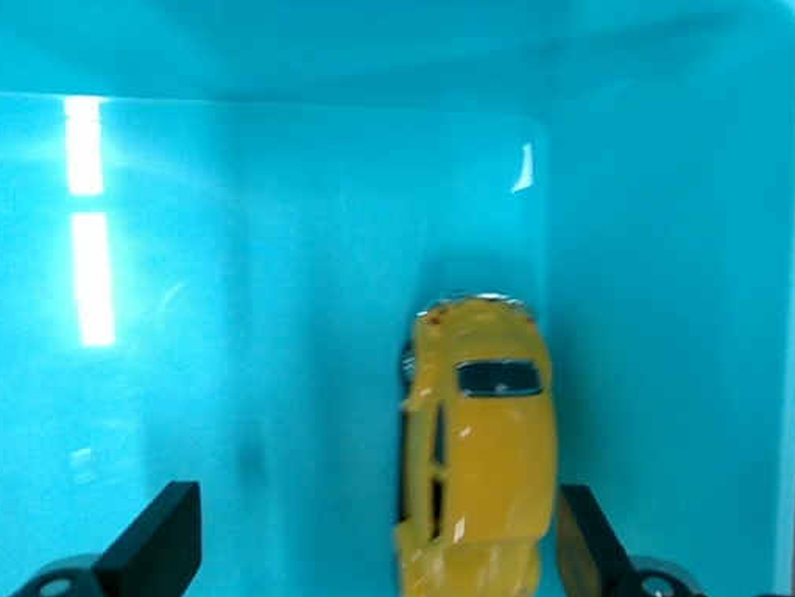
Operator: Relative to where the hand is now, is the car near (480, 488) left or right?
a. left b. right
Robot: b
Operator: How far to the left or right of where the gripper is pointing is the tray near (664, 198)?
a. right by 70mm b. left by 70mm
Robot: a
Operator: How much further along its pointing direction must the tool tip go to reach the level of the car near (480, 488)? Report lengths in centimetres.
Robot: 0.8cm
